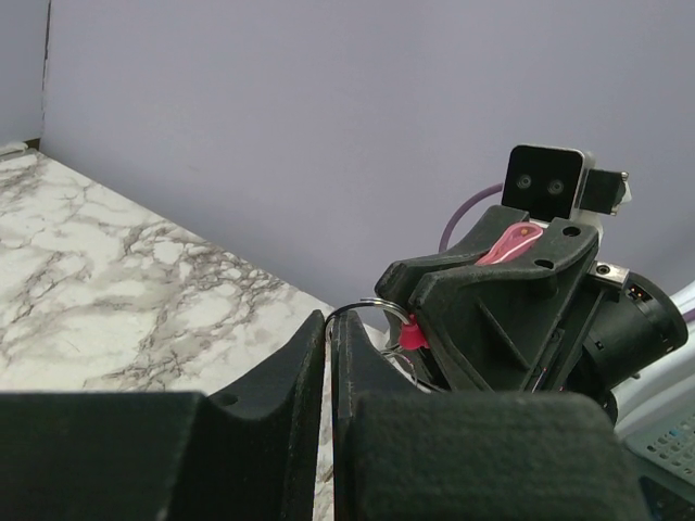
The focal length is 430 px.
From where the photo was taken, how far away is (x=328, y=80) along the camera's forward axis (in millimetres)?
588

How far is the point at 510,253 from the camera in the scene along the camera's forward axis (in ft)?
0.608

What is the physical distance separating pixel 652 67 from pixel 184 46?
24.12 inches

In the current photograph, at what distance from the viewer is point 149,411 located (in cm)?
3.3

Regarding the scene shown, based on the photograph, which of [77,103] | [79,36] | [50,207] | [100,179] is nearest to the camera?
[50,207]

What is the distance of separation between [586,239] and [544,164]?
0.211ft

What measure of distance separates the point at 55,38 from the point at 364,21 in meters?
0.466

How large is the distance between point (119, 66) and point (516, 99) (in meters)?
0.573

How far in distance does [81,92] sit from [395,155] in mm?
501

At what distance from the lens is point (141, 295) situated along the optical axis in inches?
20.56

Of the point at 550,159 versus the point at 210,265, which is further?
the point at 210,265

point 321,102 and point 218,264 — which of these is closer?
point 321,102

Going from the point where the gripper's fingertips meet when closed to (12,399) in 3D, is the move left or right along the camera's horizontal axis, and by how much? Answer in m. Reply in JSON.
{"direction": "left", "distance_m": 0.020}

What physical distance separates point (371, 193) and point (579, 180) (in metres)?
0.432

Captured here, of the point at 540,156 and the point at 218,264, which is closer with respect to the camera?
the point at 540,156

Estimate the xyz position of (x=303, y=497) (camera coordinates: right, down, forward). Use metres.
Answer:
(-0.008, 0.040, 0.073)

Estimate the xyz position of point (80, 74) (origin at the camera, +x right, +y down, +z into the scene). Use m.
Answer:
(-0.416, -0.295, 0.647)

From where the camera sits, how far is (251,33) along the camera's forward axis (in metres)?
0.578

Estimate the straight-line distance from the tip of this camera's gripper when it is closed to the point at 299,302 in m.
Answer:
0.512

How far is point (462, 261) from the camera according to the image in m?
0.167

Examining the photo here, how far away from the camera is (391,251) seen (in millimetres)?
680

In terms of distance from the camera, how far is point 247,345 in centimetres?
53.6

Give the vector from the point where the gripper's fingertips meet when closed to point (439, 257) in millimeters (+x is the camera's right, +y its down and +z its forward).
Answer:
(40, -22, 9)

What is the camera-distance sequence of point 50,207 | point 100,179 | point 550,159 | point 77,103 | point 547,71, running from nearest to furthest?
point 550,159
point 547,71
point 50,207
point 77,103
point 100,179

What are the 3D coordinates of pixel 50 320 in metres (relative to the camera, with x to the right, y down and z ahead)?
(-0.314, 0.057, 0.439)

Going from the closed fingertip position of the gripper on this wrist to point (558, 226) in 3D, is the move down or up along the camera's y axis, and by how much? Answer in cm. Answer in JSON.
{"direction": "up", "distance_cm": 3.8}

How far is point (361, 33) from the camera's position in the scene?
0.554 metres
